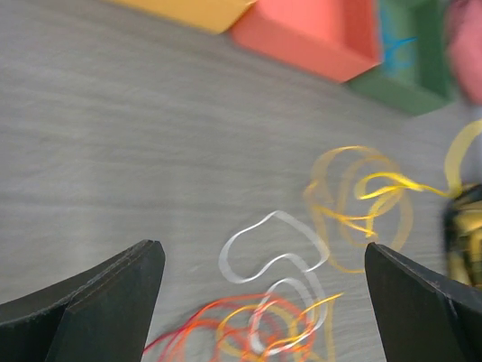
[request] Give the straight-line distance between the yellow bin seen at 213,11 and the tool tip.
(1) 7.7 centimetres
(2) 11.8 centimetres
(3) 17.9 centimetres
(4) 27.3 centimetres
[reply] (4) 27.3 centimetres
[request] Along the approach vector, what's the offset from the TCP to the orange bin seen at 301,17?
(1) 66.6 centimetres
(2) 38.9 centimetres
[reply] (2) 38.9 centimetres
[request] Is the robot's tool lined up with the orange bin seen at 301,17, allowing 4 centimetres of error?
(1) Yes
(2) No
[reply] (2) No
